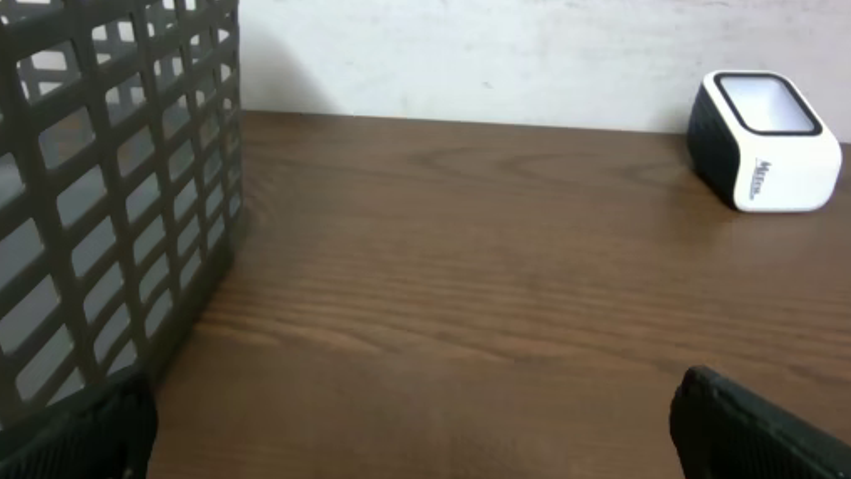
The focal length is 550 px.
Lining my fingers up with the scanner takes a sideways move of 11.0 inches right.
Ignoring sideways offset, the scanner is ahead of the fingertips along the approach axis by 13.3 inches.
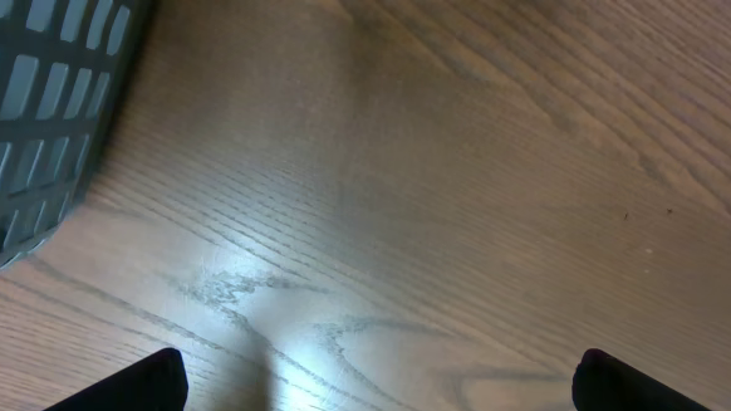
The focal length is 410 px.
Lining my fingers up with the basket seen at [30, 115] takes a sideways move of 5.6 inches left.
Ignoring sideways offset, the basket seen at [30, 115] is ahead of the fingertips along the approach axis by 3.9 inches.
